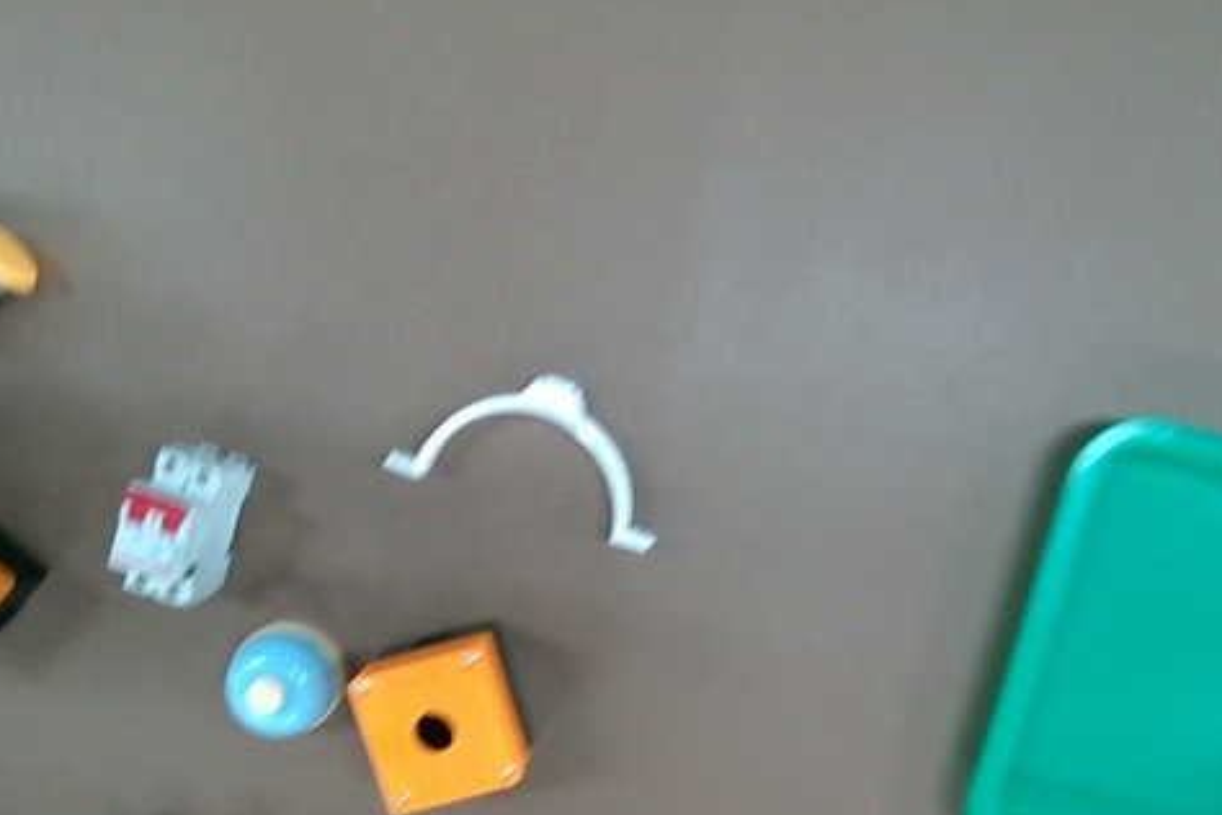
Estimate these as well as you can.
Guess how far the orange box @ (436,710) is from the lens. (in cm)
Around 52.1 cm.
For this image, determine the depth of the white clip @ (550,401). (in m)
Around 0.545 m.
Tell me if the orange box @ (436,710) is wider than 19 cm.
Nope.
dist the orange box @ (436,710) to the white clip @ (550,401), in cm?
Around 17.6 cm.
